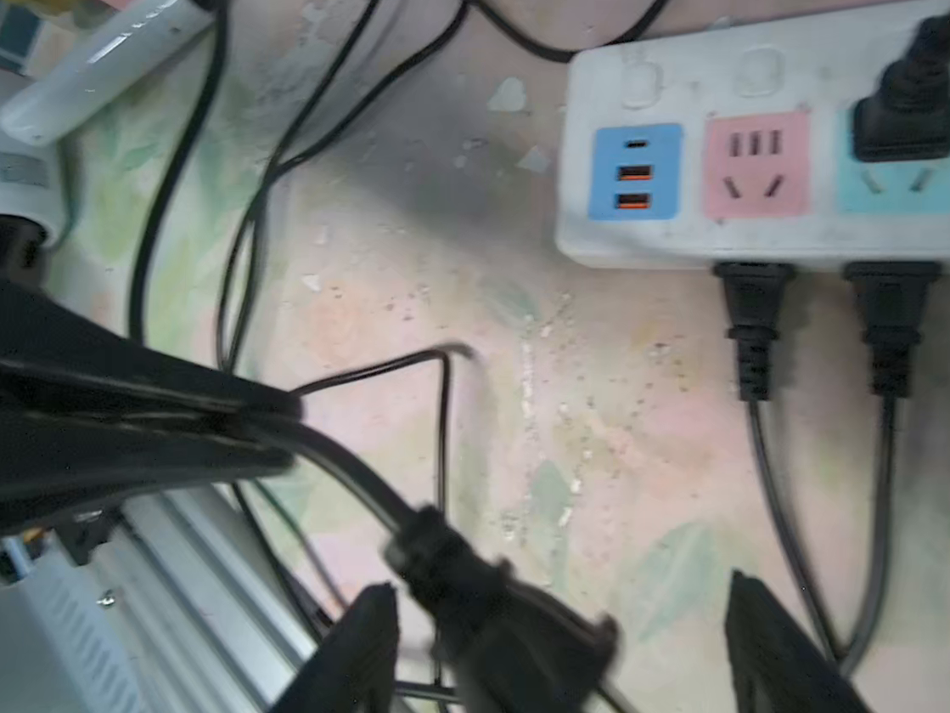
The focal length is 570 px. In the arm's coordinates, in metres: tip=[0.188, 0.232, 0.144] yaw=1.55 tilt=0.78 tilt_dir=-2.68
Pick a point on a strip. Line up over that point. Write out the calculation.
Strip: at (898, 231)
Spot straight below the gripper: (698, 494)
Error right in the picture ≈ 0.069 m
Error up in the picture ≈ 0.078 m
Picture right, in the arm's axes = (cos(yaw), sin(yaw)) = (cos(1.55), sin(1.55)) = (0.021, 1.000)
Picture up, in the arm's axes = (-sin(yaw), cos(yaw)) = (-1.000, 0.021)
Move = error right × picture right + error up × picture up = 0.069 × (0.021, 1.000) + 0.078 × (-1.000, 0.021) = (-0.077, 0.071) m
Goal = tip + move = (0.188, 0.232) + (-0.077, 0.071) = (0.111, 0.303) m
Length of the move = √((-0.077)² + 0.071²) = 0.105 m
Lined up already (within 0.02 m)? 0.105 ≥ 0.02, so no
